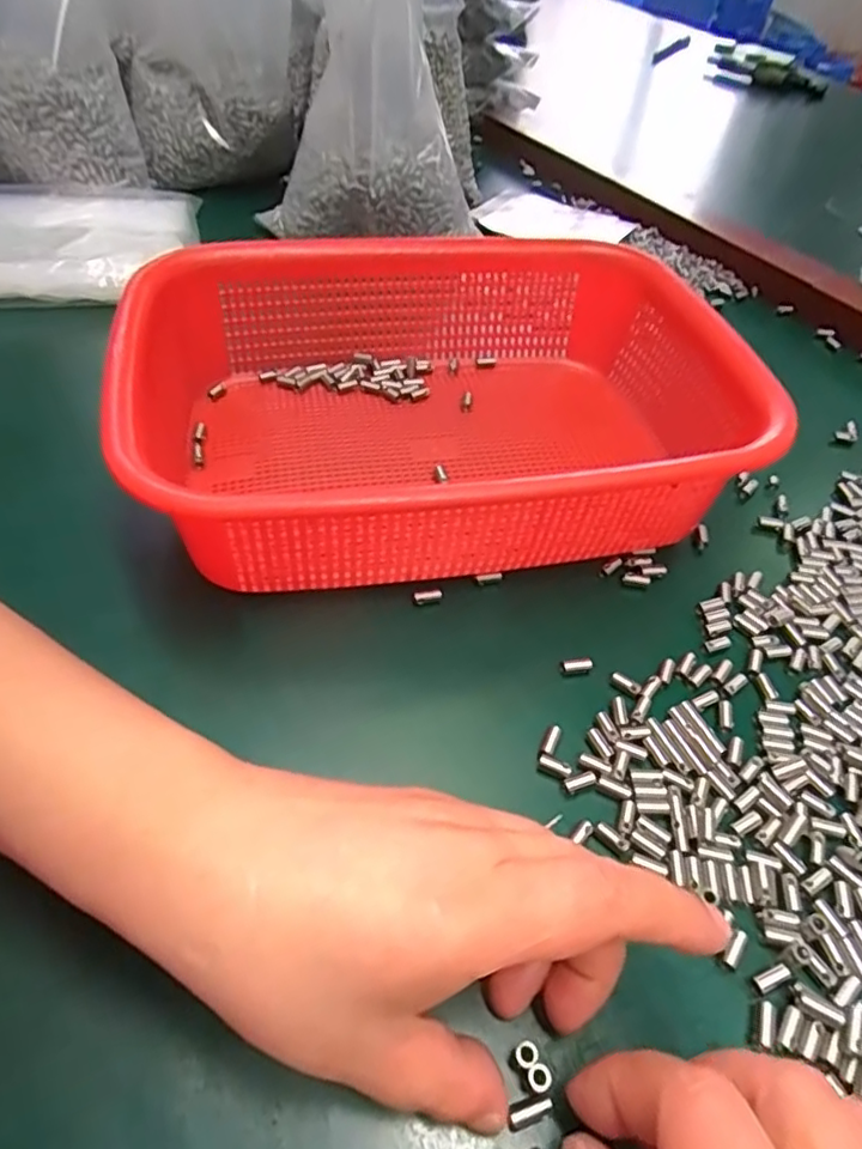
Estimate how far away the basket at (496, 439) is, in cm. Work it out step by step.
Endpoints: (98, 434), (796, 407)
Real size ≈ 34.6 cm
Apparent size = √((796 − 98)² + (434 − 407)²) = 699 px
Focal length ≈ 680 px
Distance from the camera = focal length × real size ÷ apparent size = 680 × 34.6 ÷ 699 = 33.7 cm
